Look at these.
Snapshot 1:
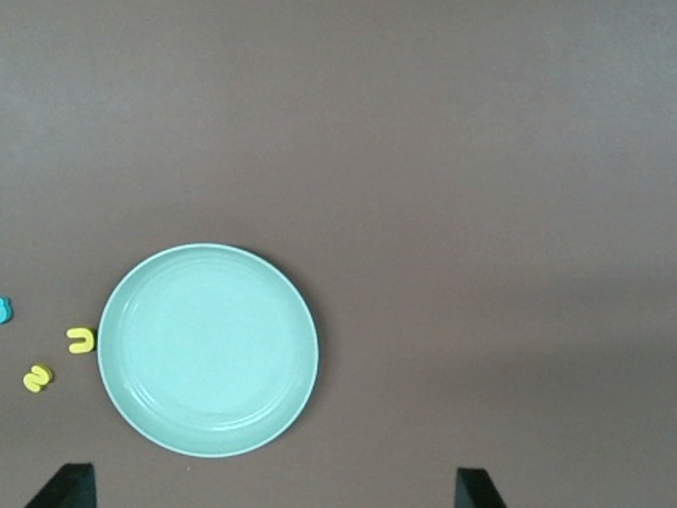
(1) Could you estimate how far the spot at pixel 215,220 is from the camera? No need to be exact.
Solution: 549 mm
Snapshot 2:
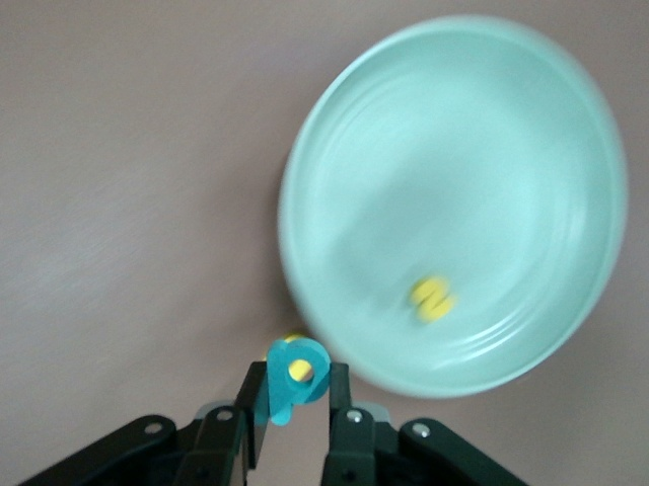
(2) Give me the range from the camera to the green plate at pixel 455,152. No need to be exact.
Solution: 226 mm
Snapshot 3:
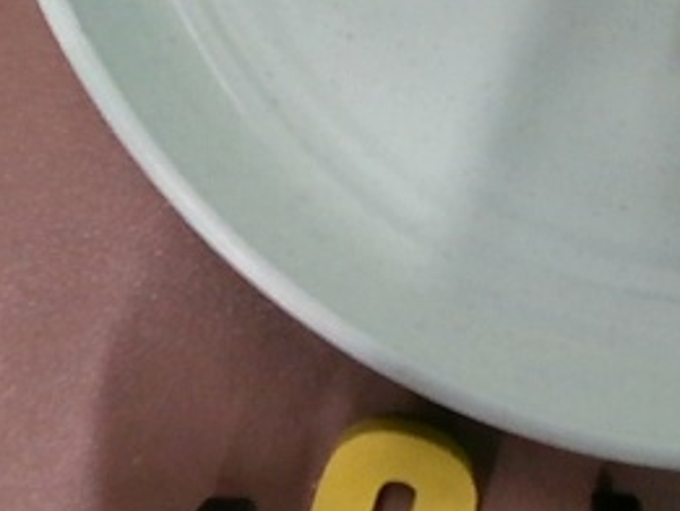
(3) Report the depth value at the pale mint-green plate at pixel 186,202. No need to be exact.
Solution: 125 mm
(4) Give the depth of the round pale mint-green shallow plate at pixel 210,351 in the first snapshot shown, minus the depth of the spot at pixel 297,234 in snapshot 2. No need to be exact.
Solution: 364 mm
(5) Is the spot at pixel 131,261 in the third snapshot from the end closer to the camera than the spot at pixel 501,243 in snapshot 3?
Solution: No
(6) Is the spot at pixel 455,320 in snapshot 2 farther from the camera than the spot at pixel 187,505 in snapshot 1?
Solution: No
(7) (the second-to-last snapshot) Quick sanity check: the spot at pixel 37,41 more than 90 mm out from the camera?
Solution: Yes
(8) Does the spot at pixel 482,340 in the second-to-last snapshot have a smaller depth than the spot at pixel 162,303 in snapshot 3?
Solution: No
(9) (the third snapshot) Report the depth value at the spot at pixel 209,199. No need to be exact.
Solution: 126 mm
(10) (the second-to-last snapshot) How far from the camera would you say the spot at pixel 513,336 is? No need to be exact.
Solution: 241 mm
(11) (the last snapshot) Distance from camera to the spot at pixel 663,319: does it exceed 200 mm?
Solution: No
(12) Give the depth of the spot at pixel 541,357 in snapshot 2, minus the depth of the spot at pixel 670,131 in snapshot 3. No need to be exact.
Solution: 88 mm
